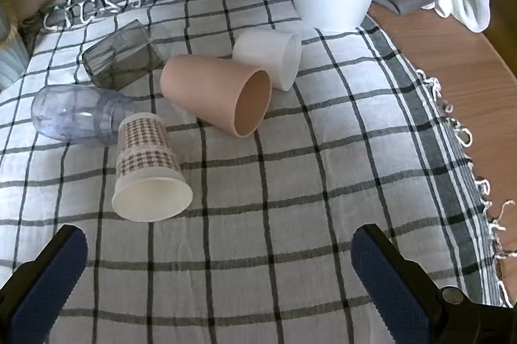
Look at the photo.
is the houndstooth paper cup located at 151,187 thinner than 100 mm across yes
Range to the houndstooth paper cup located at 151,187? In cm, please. 26.8 cm
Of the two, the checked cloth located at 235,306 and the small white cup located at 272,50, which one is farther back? the small white cup
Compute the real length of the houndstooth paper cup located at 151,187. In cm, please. 10.4 cm
